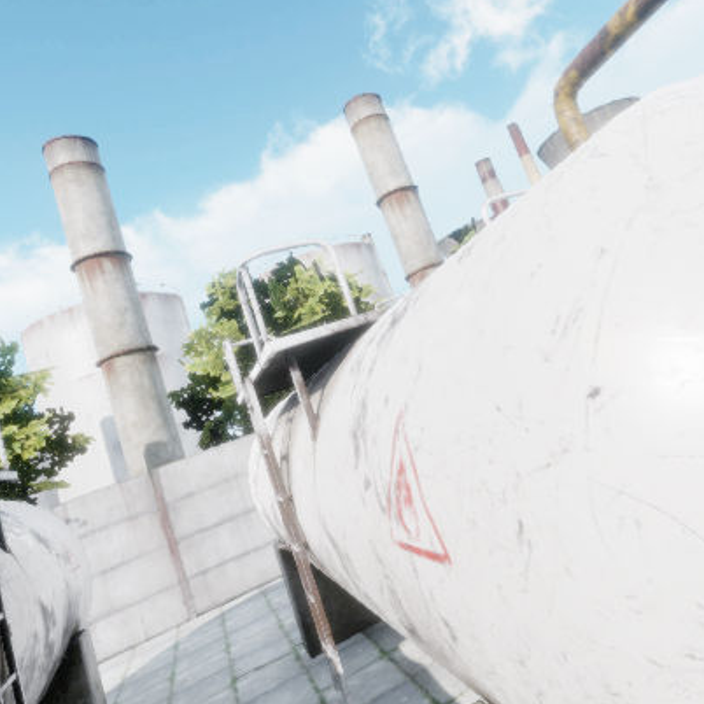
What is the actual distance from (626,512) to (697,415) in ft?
1.00

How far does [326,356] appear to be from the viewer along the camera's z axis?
21.5 feet

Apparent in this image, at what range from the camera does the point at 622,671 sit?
149 cm

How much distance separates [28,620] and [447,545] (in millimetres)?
6004

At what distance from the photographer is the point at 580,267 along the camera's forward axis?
1636 millimetres

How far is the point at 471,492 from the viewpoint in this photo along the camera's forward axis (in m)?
2.00

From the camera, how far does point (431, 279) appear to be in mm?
3298

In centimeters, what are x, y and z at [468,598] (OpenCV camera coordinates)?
(45, 91, 220)

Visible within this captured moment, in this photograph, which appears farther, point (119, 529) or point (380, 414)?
point (119, 529)

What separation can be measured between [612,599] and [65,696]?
916cm

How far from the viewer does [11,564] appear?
682 cm

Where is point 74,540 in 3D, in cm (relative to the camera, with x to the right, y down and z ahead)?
(-437, 293, 989)

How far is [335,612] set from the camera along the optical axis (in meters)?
9.57

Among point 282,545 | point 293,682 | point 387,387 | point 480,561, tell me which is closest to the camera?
point 480,561

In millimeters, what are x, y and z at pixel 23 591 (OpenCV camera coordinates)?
(-3459, 2496, 6722)

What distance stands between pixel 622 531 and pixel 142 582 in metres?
15.6

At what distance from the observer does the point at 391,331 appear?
3.48m

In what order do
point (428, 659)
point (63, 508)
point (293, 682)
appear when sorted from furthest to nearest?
point (63, 508) → point (293, 682) → point (428, 659)

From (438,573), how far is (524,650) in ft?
1.88

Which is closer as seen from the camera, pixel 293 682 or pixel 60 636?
pixel 60 636

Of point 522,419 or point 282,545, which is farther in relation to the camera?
point 282,545

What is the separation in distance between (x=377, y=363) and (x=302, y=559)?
128 inches

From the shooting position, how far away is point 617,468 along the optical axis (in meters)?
1.45
